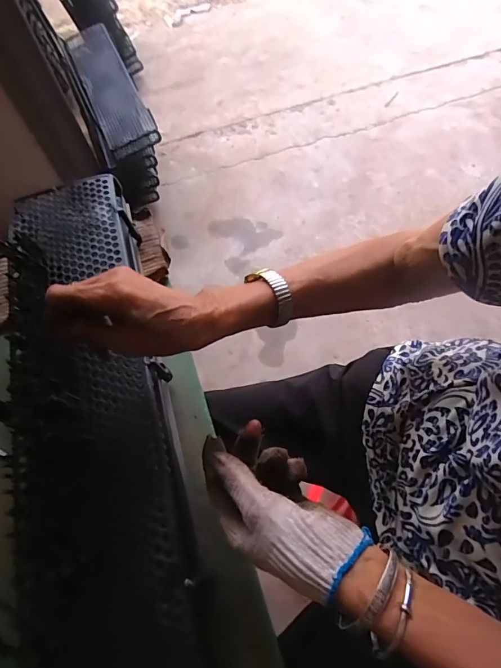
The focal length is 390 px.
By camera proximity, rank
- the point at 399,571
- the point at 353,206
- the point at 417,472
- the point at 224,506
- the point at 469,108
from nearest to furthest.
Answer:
the point at 399,571 < the point at 224,506 < the point at 417,472 < the point at 353,206 < the point at 469,108

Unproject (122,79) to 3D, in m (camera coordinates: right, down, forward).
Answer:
(-0.418, -0.836, 1.277)

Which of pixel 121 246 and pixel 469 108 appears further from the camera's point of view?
pixel 469 108

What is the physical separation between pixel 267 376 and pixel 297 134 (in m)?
1.025

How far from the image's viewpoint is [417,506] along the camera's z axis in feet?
1.247

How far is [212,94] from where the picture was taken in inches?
68.04

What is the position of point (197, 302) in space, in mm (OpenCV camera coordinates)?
(-45, -27, 336)

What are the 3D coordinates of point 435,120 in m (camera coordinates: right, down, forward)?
(0.738, -0.850, 1.548)

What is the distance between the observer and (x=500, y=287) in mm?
279

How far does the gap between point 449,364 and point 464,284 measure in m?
0.142

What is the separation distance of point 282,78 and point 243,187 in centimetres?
81.7

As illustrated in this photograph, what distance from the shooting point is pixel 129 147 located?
1161 mm

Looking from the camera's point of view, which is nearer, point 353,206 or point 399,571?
point 399,571

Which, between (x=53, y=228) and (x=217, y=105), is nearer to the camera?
(x=53, y=228)

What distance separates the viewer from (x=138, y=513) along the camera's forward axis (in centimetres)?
33.7

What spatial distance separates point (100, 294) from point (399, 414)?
1.102 feet

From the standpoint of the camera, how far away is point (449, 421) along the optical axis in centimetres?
37.3

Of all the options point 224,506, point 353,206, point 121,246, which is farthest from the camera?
point 353,206

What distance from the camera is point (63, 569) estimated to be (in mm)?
302

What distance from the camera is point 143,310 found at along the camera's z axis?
0.980 feet

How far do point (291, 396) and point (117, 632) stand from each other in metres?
0.317

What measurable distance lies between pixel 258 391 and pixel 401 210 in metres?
1.094

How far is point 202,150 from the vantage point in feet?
5.102
